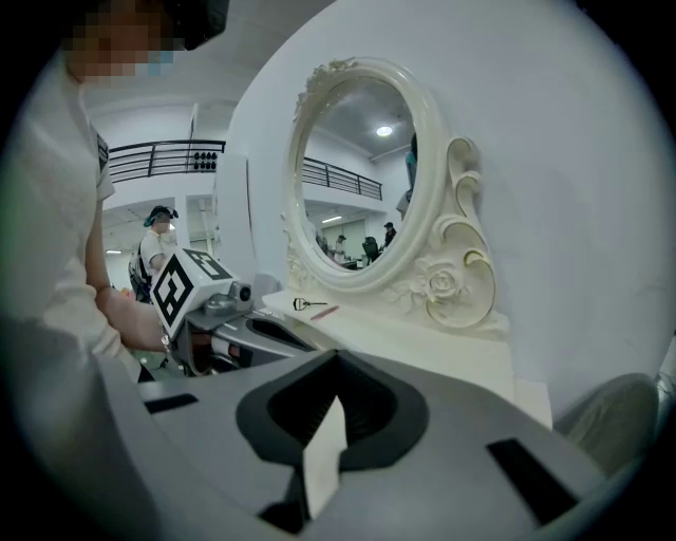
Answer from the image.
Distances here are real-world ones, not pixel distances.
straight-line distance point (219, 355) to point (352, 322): 27.0 centimeters
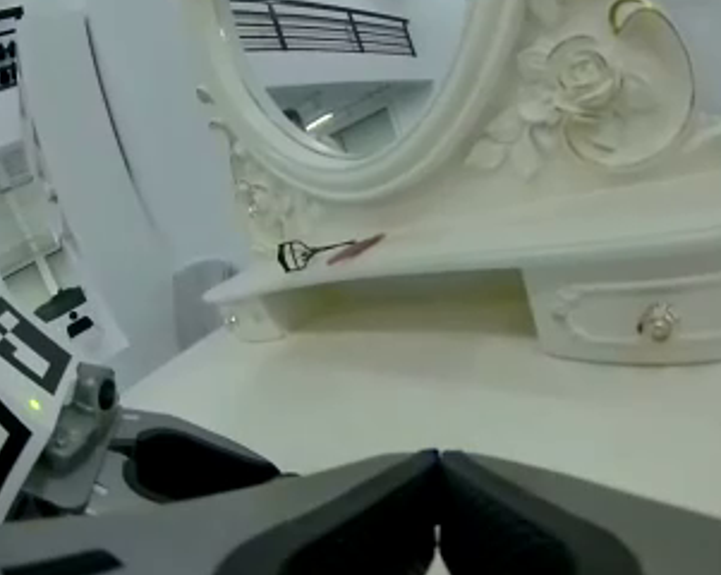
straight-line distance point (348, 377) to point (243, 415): 12.0 centimeters
